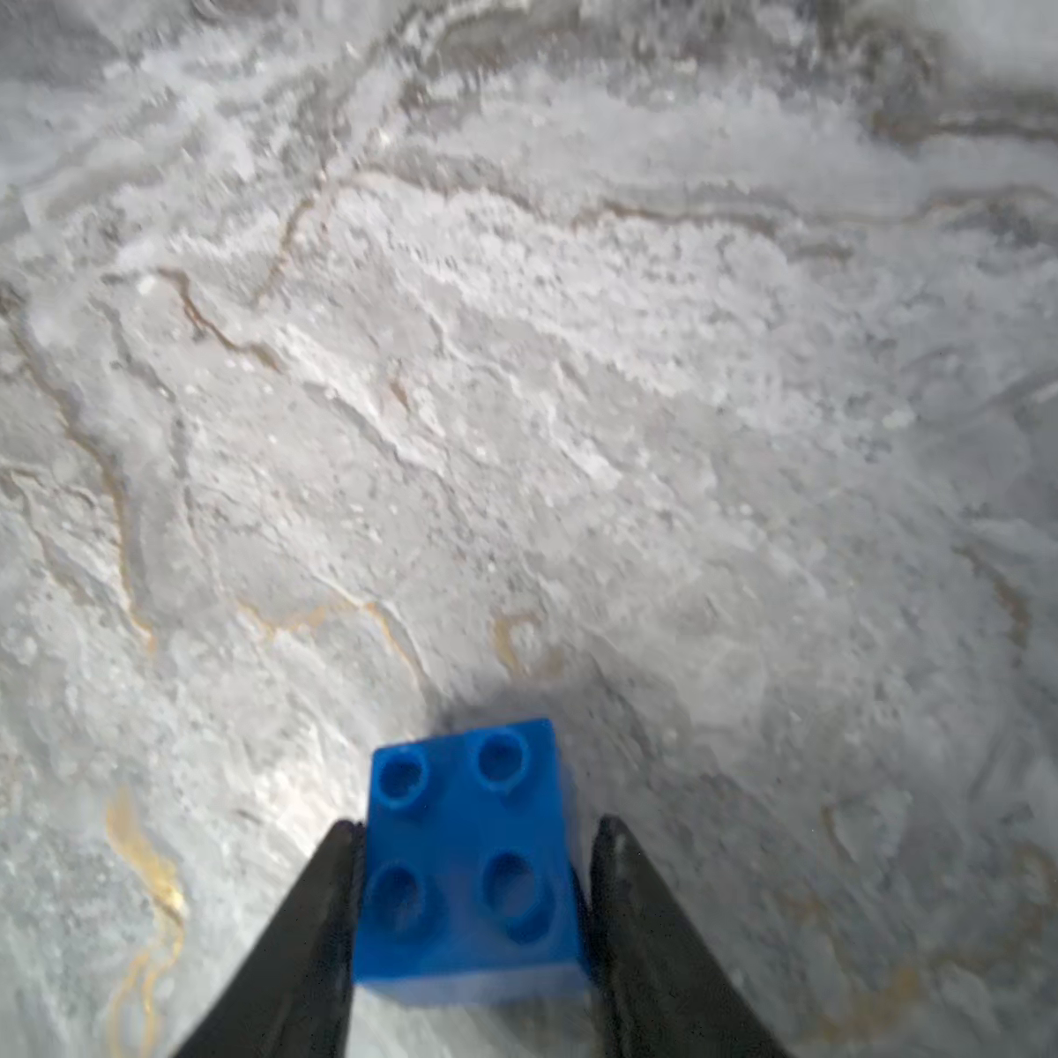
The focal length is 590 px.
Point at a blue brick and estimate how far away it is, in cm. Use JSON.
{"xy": [467, 916], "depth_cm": 8.2}
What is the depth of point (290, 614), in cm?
12.3
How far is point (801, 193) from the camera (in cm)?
11.6
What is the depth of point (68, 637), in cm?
13.2
